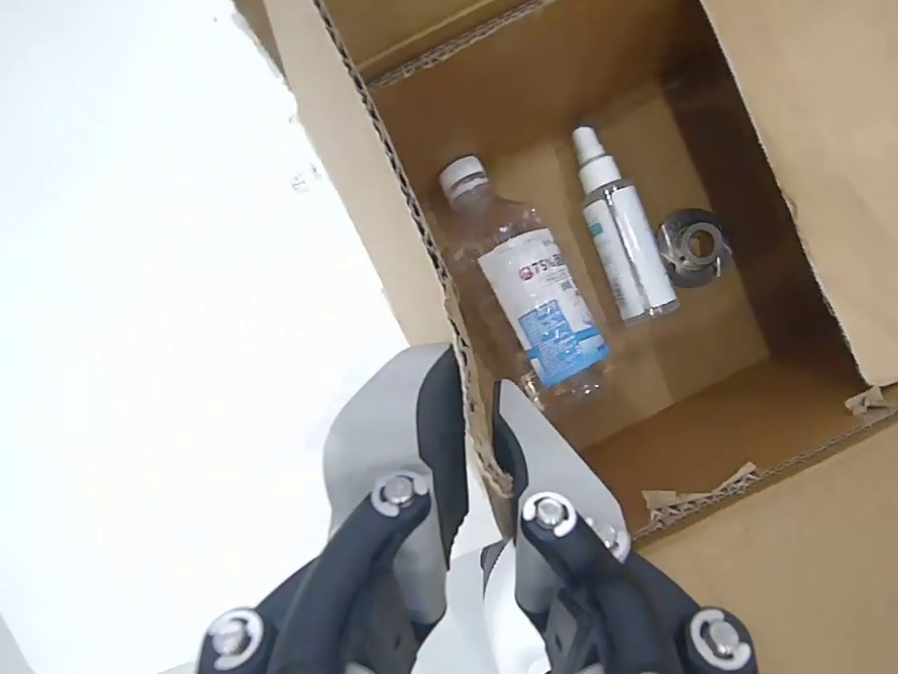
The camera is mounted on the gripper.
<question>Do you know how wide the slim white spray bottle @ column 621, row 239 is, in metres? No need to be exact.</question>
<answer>For the slim white spray bottle @ column 621, row 239, the width is 0.03 m.</answer>
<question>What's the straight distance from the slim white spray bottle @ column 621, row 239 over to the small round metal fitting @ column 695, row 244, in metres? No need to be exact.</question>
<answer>The slim white spray bottle @ column 621, row 239 and the small round metal fitting @ column 695, row 244 are 0.06 m apart.</answer>
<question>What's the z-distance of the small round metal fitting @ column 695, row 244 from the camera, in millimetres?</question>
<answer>The range from the camera to the small round metal fitting @ column 695, row 244 is 292 mm.</answer>
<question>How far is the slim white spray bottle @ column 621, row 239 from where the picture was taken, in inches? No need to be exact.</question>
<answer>The slim white spray bottle @ column 621, row 239 appears at a camera distance of 11 in.</answer>
